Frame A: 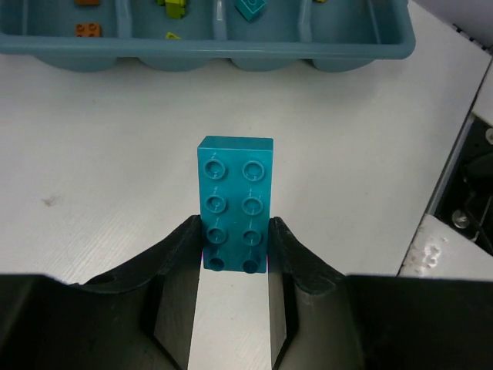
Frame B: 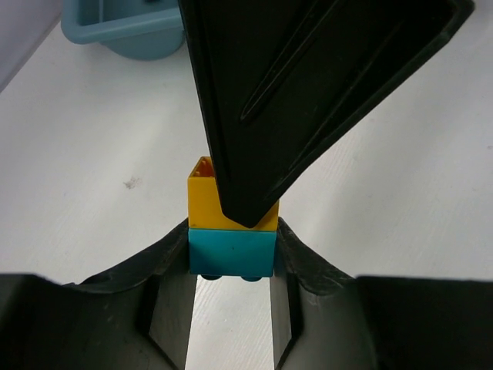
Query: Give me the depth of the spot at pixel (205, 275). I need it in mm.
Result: 117 mm
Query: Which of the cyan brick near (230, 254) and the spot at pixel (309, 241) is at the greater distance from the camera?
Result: the spot at pixel (309, 241)
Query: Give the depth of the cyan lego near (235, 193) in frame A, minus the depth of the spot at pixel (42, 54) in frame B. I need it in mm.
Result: -317 mm
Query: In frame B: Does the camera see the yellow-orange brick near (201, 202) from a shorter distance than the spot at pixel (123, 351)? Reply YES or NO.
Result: NO
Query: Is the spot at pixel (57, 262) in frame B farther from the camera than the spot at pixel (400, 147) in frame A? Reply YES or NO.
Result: NO
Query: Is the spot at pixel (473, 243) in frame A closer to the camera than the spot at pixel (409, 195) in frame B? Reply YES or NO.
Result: NO
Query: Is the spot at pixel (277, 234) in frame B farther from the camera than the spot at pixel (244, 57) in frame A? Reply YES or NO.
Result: NO
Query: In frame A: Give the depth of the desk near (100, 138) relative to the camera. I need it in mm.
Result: 389 mm
